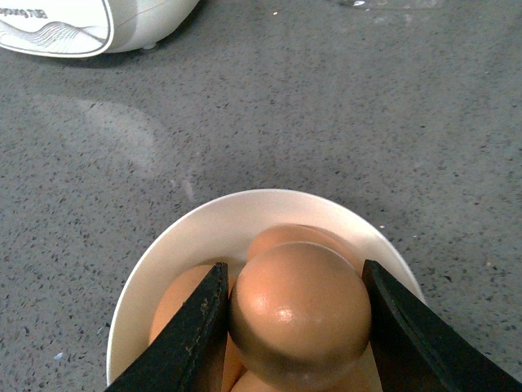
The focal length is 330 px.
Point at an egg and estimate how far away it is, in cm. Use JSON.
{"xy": [302, 314], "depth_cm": 7.8}
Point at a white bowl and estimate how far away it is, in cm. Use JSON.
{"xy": [220, 229], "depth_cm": 14.9}
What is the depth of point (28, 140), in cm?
24.4
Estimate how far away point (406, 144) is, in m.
0.214
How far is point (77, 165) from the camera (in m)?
0.227
